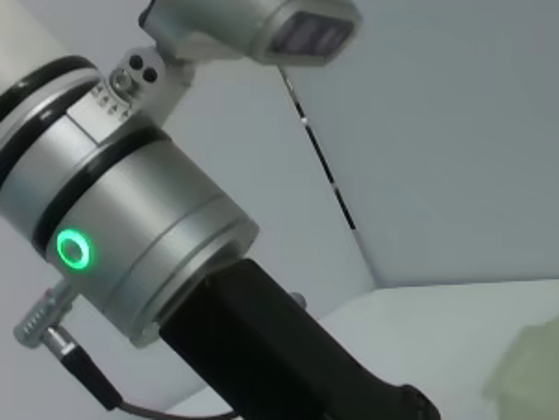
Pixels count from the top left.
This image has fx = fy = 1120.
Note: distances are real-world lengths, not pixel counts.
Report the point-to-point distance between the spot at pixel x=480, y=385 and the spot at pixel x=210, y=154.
approx. 38.1 cm
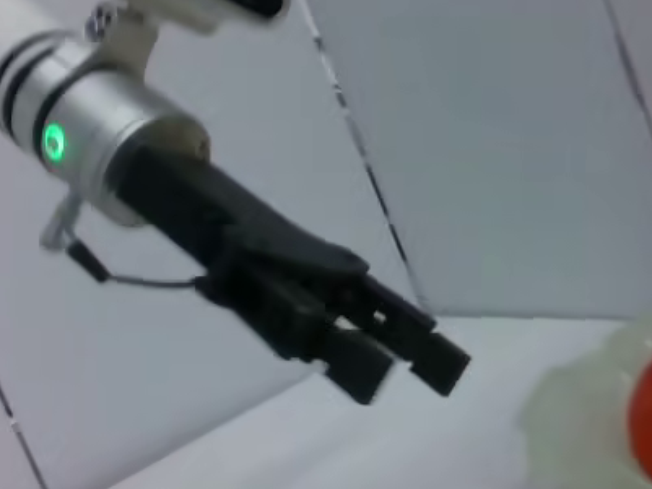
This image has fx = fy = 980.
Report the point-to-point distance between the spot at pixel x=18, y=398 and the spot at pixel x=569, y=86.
approx. 53.2 cm
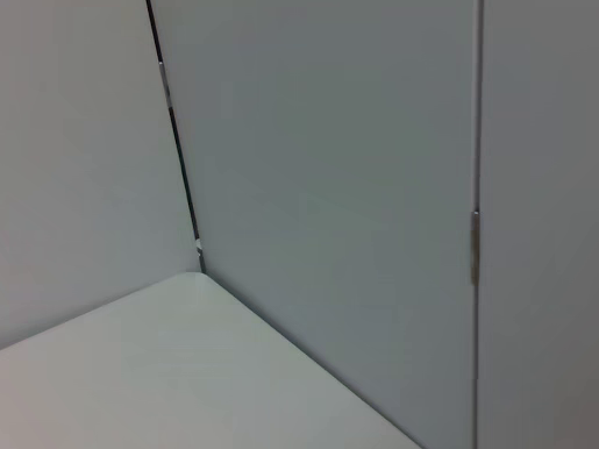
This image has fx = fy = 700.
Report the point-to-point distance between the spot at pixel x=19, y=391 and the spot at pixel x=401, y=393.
approx. 33.3 cm
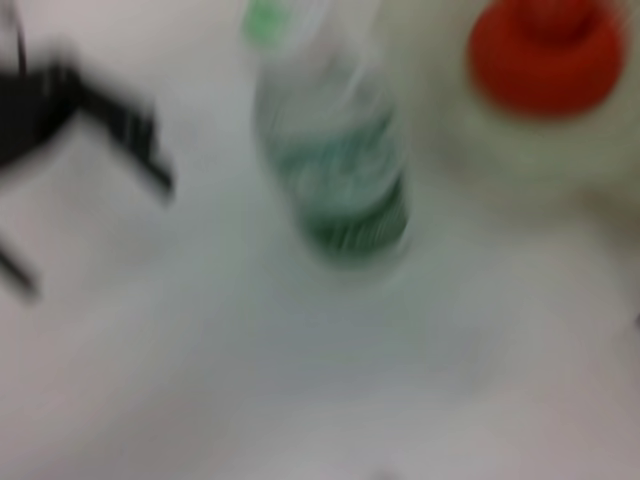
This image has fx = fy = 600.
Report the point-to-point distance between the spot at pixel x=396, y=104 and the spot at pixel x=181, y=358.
approx. 18.3 cm
